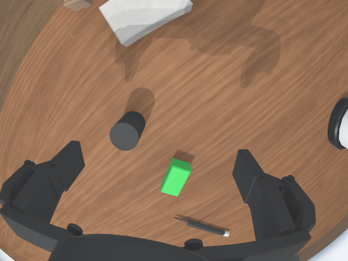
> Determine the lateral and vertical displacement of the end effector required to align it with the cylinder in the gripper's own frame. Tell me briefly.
Jog 3.0 centimeters left and 0.2 centimeters up.
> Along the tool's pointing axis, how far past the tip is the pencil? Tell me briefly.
7.0 centimeters more.
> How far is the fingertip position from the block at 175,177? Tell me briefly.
roughly 9.1 centimeters
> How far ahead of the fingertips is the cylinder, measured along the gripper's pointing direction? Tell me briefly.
Around 4.3 centimeters to go.
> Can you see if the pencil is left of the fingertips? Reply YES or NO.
NO.
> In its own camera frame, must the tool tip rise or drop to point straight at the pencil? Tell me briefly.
Nudge it down.
